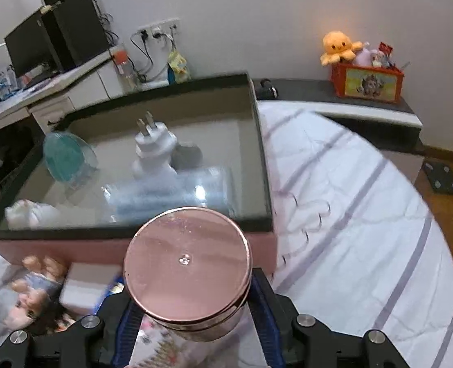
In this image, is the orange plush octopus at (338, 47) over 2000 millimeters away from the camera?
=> no
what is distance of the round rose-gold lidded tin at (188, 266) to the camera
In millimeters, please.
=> Roughly 84 millimeters from the viewpoint.
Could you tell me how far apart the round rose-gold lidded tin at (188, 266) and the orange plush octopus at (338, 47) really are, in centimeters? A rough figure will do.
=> I'd say 113 centimeters.
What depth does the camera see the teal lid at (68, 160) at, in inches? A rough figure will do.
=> It's 10 inches away.
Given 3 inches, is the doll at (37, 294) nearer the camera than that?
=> no
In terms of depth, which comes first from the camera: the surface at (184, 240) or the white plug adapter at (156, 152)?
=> Closer: the surface at (184, 240)
